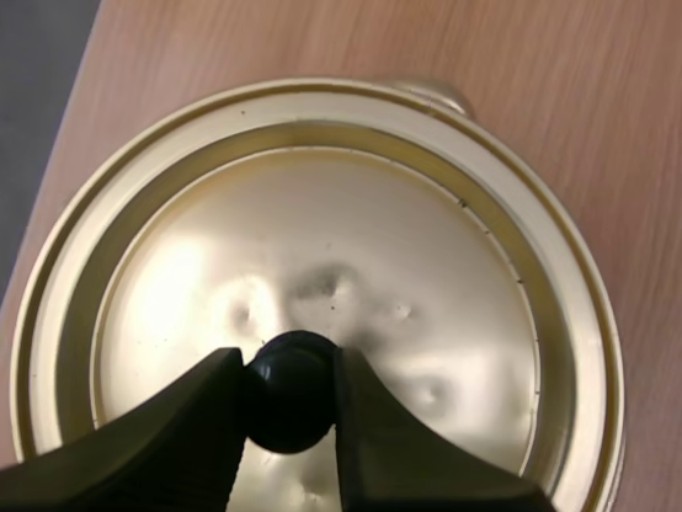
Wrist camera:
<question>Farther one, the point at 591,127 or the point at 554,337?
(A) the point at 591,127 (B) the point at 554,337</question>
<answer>A</answer>
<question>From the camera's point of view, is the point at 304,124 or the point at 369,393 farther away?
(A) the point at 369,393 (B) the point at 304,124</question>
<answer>B</answer>
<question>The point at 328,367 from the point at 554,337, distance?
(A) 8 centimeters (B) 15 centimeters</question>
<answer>A</answer>
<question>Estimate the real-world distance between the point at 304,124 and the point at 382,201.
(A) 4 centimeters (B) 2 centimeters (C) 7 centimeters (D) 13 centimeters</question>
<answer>A</answer>
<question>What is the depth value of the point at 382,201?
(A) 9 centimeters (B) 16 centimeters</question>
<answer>B</answer>
